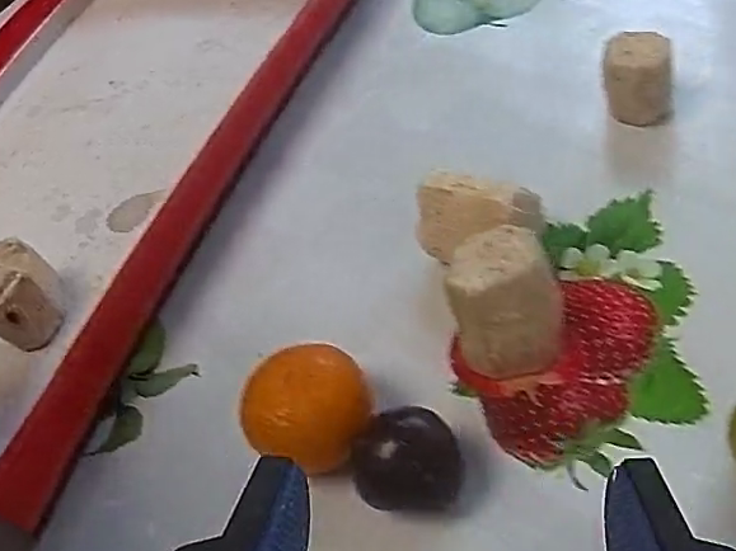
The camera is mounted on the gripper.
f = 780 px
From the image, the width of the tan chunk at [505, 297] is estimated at 1.1 in.
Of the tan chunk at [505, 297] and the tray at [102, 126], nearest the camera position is the tan chunk.
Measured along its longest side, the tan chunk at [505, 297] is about 1.5 in.
